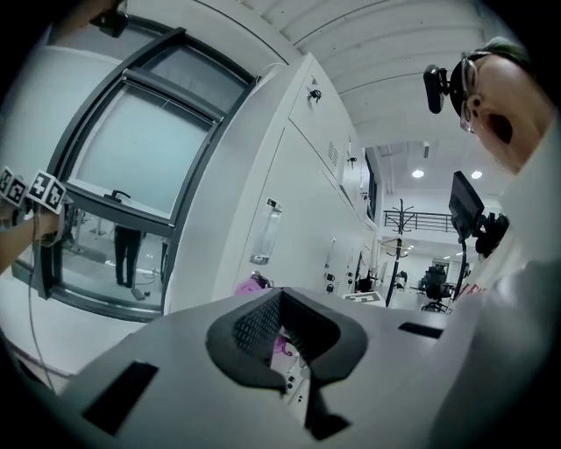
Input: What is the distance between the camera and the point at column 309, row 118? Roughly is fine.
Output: 286mm or so.
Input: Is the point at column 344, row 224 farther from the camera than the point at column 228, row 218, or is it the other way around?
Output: The point at column 344, row 224 is farther.
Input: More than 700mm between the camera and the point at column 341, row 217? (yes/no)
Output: No
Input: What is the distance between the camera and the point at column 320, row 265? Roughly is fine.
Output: About 384mm.
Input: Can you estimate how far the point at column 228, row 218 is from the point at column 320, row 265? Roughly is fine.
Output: roughly 311mm
